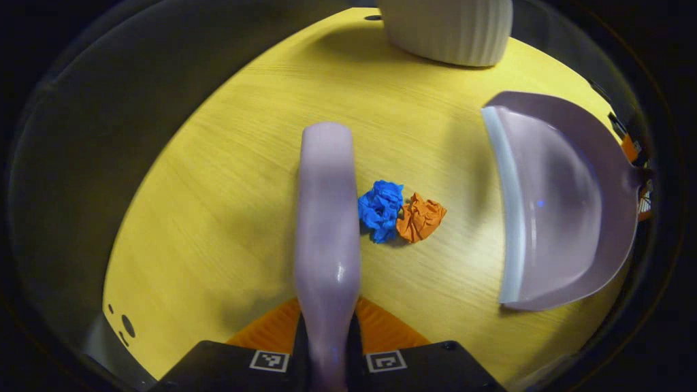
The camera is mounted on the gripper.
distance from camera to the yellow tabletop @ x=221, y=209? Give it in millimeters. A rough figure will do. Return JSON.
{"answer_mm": 190}

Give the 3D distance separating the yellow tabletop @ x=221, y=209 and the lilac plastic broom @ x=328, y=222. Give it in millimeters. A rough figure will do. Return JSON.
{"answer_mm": 141}

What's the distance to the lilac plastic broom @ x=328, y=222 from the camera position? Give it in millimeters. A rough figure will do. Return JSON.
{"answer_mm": 109}

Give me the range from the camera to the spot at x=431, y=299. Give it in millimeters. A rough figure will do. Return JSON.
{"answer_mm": 139}

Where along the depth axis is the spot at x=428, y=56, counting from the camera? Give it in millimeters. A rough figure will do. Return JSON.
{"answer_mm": 218}

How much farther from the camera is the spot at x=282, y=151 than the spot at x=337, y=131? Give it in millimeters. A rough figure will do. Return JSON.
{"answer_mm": 68}

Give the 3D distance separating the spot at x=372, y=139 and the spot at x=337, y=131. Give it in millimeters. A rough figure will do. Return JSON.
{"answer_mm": 65}

